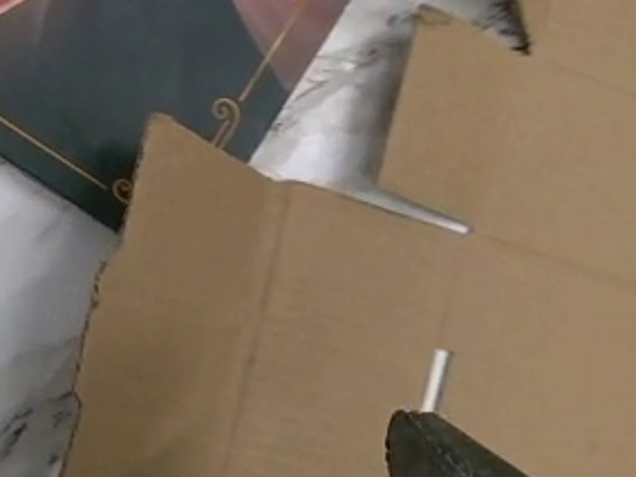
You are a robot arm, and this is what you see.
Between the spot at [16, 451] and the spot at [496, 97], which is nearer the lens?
The spot at [16, 451].
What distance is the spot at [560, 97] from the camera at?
Approximately 247 mm.
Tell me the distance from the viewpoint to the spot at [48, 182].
Approximately 188 mm.
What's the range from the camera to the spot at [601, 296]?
Approximately 251 mm.
